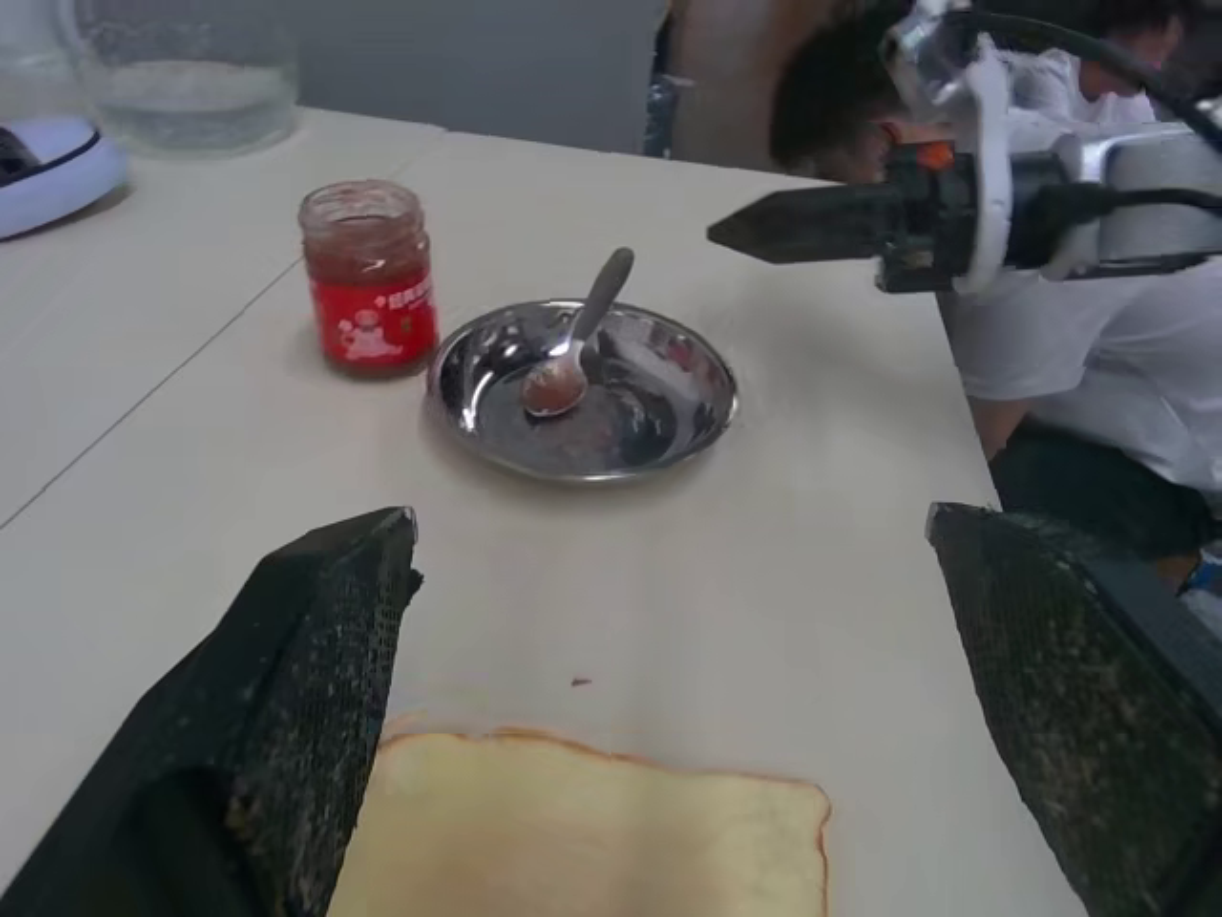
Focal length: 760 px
What width must the gripper clear to close on the small red-labelled jar? Give it in cm. Number only.
Answer:
5.4
For the log: distance between the round steel dish at <659, 402> and the small red-labelled jar at <363, 228>? Give it in cm. Number only.
Answer:
15.5
The small red-labelled jar length? Give it in cm. Number only.
Answer:
8.9
